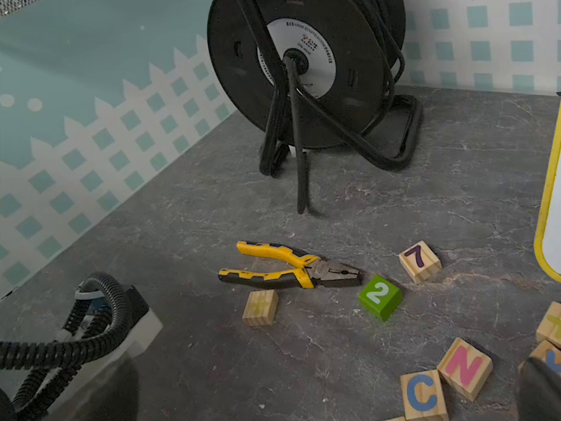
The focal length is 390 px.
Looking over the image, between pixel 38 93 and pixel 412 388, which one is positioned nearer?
pixel 412 388

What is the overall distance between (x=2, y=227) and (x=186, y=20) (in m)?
0.481

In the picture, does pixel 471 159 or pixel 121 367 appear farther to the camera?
pixel 471 159

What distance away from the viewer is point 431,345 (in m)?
0.334

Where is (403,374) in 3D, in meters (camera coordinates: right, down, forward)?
(0.104, 0.126, 0.330)

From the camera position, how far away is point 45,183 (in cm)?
73.5

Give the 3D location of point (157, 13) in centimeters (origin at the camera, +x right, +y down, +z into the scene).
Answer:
(-23.8, -36.3, 77.1)

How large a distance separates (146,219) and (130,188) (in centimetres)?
17.4

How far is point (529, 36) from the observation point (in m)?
0.483

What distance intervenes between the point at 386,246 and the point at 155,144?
1.890 feet

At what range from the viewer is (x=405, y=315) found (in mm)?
363

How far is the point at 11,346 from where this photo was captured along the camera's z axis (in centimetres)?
21.7

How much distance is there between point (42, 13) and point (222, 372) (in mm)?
610

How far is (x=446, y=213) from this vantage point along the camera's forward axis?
42.1cm

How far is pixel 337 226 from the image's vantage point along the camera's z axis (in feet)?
1.578

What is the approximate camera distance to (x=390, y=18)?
483 millimetres

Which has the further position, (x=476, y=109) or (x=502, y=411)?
(x=476, y=109)

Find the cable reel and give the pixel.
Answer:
[305, 41]

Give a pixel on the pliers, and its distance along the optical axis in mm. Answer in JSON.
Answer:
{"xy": [295, 258], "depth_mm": 450}
